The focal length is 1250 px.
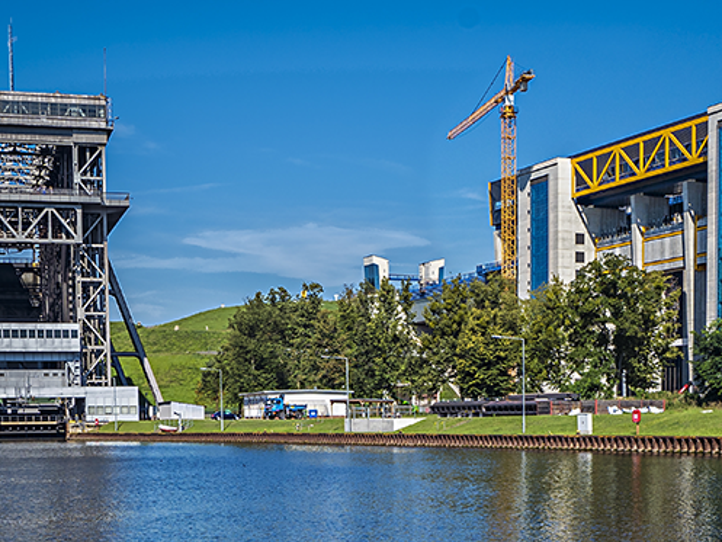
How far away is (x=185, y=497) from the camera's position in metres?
52.5

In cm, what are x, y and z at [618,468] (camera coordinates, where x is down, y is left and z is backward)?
(1050, -1366, -6610)

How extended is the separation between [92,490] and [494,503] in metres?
19.7

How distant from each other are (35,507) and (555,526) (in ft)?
66.3

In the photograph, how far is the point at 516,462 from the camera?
246 feet

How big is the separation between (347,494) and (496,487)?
6.95 m

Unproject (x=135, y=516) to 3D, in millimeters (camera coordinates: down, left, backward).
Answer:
(8686, 7963, -44034)

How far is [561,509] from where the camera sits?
4388 centimetres

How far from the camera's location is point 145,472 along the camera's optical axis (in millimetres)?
70247

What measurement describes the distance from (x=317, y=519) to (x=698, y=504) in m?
13.6

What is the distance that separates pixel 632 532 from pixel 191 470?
41.3 metres

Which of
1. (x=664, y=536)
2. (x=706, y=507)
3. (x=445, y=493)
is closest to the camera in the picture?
(x=664, y=536)

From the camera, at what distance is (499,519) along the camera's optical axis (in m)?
41.0

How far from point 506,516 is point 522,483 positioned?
1574 cm

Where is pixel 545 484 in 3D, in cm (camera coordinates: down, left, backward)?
(961, -830, -5595)

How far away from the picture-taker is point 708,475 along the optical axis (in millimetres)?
58759

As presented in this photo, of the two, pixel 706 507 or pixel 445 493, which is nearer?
pixel 706 507

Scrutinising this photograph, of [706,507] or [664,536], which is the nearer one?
[664,536]

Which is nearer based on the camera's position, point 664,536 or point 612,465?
point 664,536

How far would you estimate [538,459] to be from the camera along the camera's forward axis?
254 feet

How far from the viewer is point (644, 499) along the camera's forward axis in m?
46.8

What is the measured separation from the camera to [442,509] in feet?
148

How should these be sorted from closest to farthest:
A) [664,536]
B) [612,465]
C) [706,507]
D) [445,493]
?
[664,536] < [706,507] < [445,493] < [612,465]
